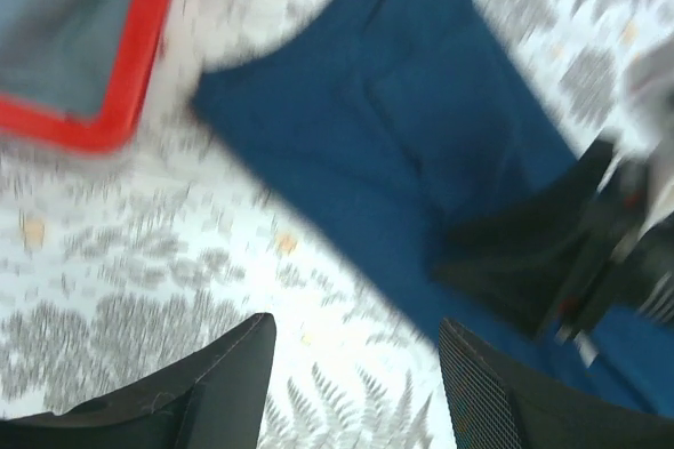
So is the navy cloth at (394, 125) left of the fingers, or right of them?
=> Should be right.
So is the red plastic crate at (99, 135) left of the fingers, or right of them?
=> Should be left.
Advance the TCP 10 inches along its approach direction: would it remain short of the navy cloth at (394, 125)? True or false?
=> False.
What is the remaining forward travel for the fingers to reach the red plastic crate at (99, 135)?
=> 3.3 inches forward.
